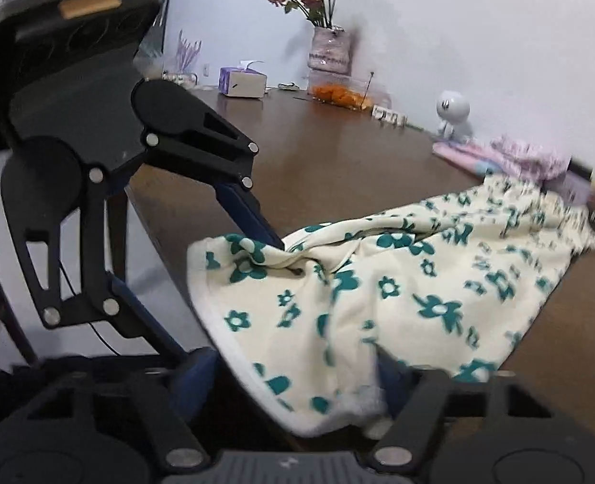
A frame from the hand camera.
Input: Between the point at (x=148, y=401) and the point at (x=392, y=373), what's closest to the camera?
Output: the point at (x=148, y=401)
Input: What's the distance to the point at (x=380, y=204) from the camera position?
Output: 36.0cm
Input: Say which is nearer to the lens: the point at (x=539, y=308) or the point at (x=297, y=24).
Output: the point at (x=539, y=308)
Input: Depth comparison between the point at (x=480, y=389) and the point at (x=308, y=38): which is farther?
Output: the point at (x=308, y=38)
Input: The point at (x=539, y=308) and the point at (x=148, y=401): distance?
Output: 27.1cm
